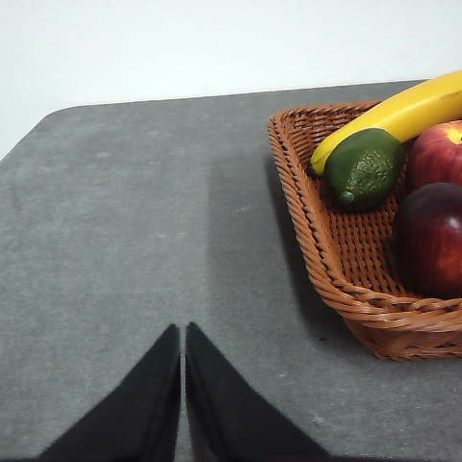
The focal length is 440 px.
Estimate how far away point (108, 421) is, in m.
0.076
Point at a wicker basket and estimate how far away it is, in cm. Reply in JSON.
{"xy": [341, 275], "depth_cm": 22.1}
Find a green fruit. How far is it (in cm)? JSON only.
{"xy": [363, 166], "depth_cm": 33.1}
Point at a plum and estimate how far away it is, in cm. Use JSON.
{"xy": [442, 238], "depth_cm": 24.6}
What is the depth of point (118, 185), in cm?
46.6
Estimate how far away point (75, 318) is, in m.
0.300
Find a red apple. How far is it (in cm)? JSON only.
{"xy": [449, 153], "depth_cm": 29.9}
